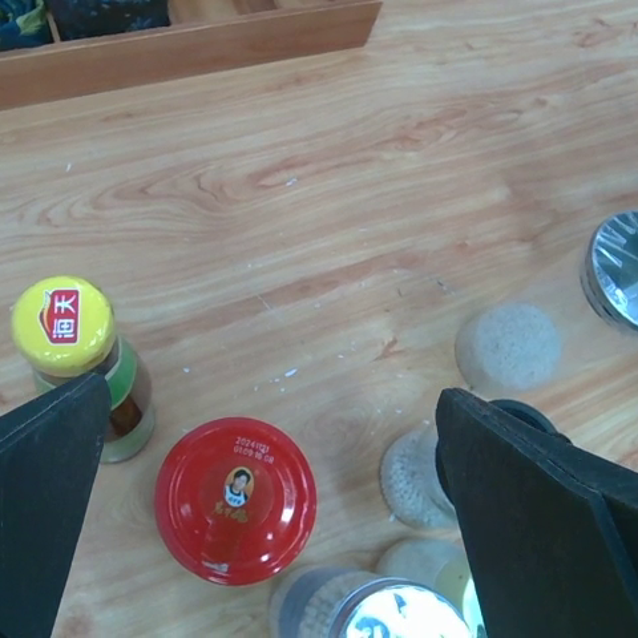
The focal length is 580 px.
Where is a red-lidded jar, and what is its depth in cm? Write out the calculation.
Location: (233, 497)
Opposite edges: (235, 418), (235, 584)
Size in the image = 584 - 418 = 166 px
Real size ≈ 6.4 cm
Distance from the camera = focal length · real size / size in the image = 580 · 6.4 / 166 = 22.4 cm
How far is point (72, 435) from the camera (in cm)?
12.5
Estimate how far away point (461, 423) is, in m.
0.130
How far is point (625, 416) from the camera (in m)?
0.425
